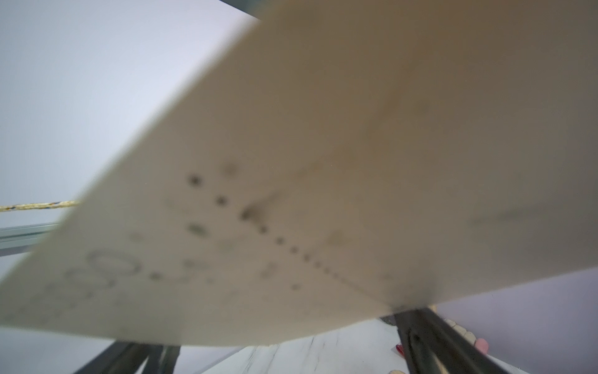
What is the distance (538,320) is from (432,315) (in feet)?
2.456

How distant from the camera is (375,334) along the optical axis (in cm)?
63.7

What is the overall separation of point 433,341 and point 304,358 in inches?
24.55

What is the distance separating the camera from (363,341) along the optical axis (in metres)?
0.610

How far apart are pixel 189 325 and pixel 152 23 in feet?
2.153

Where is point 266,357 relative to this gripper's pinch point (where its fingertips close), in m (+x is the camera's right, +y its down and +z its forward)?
(-0.078, 0.394, 0.480)

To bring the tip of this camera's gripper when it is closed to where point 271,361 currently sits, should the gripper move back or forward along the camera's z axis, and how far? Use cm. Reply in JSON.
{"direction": "forward", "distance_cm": 46.4}

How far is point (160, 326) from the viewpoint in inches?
2.53

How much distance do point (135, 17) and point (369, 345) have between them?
98.0 centimetres

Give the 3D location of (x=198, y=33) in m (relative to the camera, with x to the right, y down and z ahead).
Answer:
(-0.255, -0.375, 0.555)

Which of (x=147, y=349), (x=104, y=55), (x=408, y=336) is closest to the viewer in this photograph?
(x=147, y=349)

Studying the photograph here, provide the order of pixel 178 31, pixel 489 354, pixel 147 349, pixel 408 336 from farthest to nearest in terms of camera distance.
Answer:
pixel 489 354 → pixel 178 31 → pixel 408 336 → pixel 147 349

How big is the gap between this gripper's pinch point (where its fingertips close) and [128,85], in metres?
0.586

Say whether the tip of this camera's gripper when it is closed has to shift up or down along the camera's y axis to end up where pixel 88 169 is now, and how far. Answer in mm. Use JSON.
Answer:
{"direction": "up", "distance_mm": 79}

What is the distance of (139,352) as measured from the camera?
64 mm

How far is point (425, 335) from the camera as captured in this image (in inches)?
3.05

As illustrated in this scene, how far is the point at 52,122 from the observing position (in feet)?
1.312

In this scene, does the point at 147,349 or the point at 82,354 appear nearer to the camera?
the point at 147,349

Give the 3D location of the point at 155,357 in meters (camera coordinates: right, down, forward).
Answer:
(-0.049, 0.057, 0.074)

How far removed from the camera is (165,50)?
0.509 m

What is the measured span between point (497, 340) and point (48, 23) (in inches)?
48.95

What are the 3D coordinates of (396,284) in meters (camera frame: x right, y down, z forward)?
(0.033, 0.030, 0.067)

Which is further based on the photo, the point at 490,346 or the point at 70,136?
the point at 490,346

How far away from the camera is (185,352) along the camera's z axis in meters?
0.538

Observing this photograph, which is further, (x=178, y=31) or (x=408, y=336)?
(x=178, y=31)

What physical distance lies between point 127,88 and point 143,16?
0.542 feet

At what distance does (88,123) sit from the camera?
430mm
